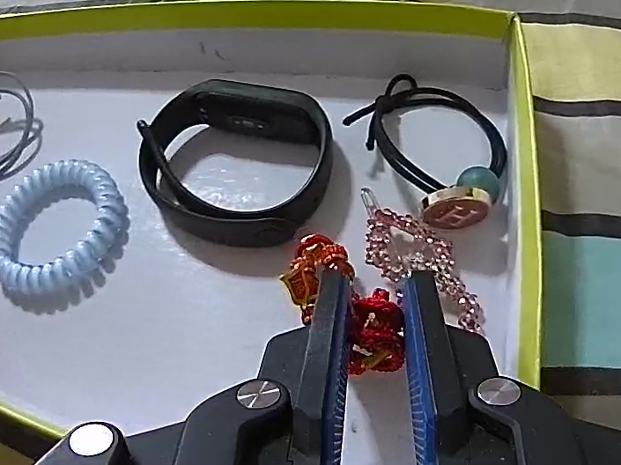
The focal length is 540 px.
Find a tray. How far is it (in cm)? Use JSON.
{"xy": [181, 318], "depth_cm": 14.5}
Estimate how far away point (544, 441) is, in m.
0.064
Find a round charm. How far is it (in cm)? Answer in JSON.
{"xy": [455, 207], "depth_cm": 14.8}
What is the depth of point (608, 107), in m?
0.188
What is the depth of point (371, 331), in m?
0.119
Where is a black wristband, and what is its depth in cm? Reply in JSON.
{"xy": [240, 107], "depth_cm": 17.8}
